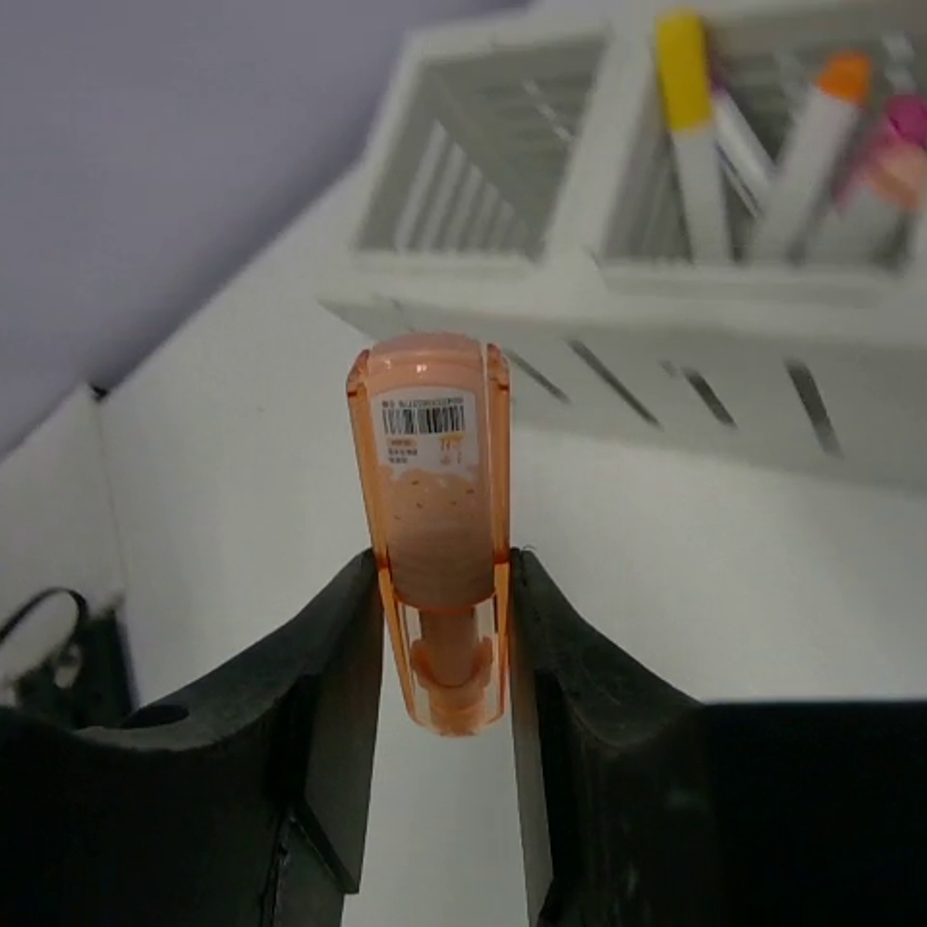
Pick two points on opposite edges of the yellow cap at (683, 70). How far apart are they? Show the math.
Actual size ≈ 1.4 cm
Endpoints: (658, 73), (708, 68)
Size in the image = √((708 − 658)² + (73 − 68)²) = 50 px
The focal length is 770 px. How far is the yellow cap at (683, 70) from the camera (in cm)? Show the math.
Depth = focal length × actual size ÷ size in the image = 770 × 1.4 ÷ 50 = 21.6 cm
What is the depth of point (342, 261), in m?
0.255
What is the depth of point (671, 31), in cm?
20.5
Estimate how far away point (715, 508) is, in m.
0.297
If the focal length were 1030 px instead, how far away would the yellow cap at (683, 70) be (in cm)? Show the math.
Depth = focal length × actual size ÷ size in the image = 1030 × 1.4 ÷ 50 = 28.8 cm
